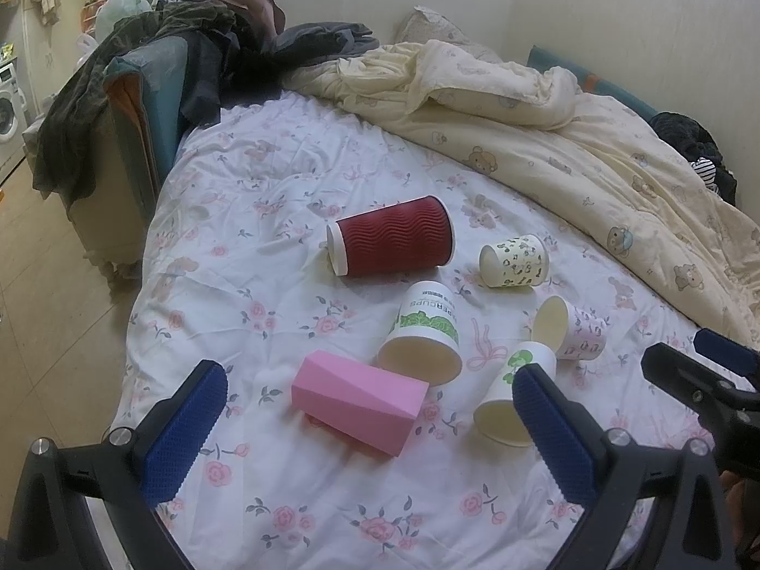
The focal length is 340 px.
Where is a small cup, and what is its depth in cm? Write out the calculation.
Position in the image: (419, 347)
Edges: (394, 320), (458, 341)
Size in pixels = sqrt((458 - 394)^2 + (341 - 320)^2) = 67 px
Real size: about 5.6 cm
Depth = focal length * real size / size in pixels = 340 * 5.6 / 67 = 28.4 cm
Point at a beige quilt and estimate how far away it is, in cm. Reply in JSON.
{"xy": [578, 152], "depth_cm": 59.2}
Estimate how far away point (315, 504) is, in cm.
20.2
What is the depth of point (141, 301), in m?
0.299
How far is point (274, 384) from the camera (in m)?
0.271
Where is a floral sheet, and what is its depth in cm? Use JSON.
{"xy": [285, 515], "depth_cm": 18.6}
